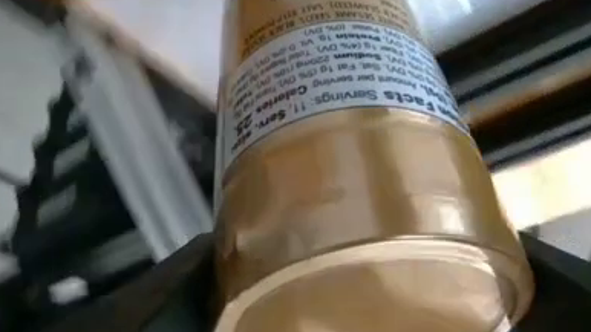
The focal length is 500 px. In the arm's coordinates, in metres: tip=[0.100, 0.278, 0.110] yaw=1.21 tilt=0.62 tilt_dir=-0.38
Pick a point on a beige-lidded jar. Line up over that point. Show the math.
Beige-lidded jar: pixel (349, 182)
Spot straight below the gripper: (363, 253)
Offset right in the image ≈ -0.004 m
Offset up in the image ≈ 0.027 m
Image right, in the arm's axes = (cos(yaw), sin(yaw)) = (cos(1.21), sin(1.21)) = (0.353, 0.936)
Image up, in the arm's axes = (-sin(yaw), cos(yaw)) = (-0.936, 0.353)
Move = offset right × image right + offset up × image up = -0.004 × (0.353, 0.936) + 0.027 × (-0.936, 0.353) = (-0.027, 0.006) m
Target = tip + move = (0.100, 0.278) + (-0.027, 0.006) = (0.073, 0.284) m
Length of the move = √((-0.027)² + 0.006²) = 0.028 m
Lined up before moving (within 0.02 m)? 0.028 ≥ 0.02, so no
